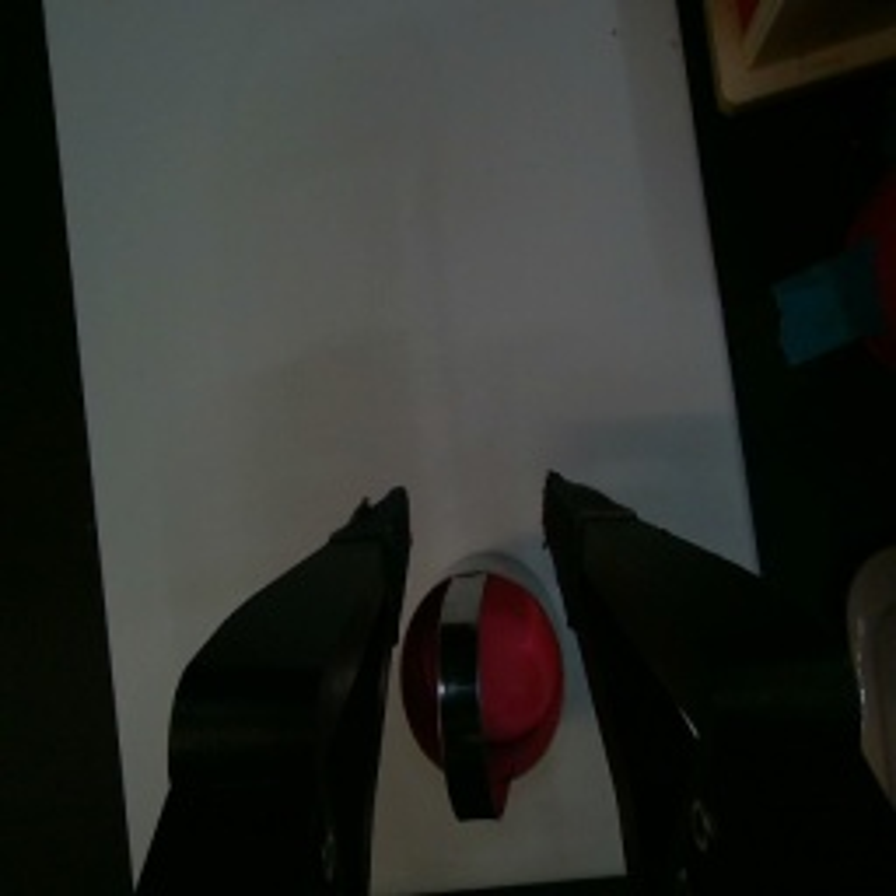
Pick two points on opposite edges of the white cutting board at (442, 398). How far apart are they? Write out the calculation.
Actual size ~ 25.5 cm
Opposite edges: (92, 434), (726, 369)
Size in pixels = sqrt((726 - 92)**2 + (434 - 369)**2) = 637 px
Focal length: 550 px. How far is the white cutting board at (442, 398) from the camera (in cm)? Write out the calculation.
Distance from the camera = focal length * actual size / size in pixels = 550 * 25.5 / 637 = 22.0 cm
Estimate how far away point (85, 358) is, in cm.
23.8
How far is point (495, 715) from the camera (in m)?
0.19
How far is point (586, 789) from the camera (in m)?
0.20
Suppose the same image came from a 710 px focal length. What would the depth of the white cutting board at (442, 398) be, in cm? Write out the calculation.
Distance from the camera = focal length * actual size / size in pixels = 710 * 25.5 / 637 = 28.4 cm
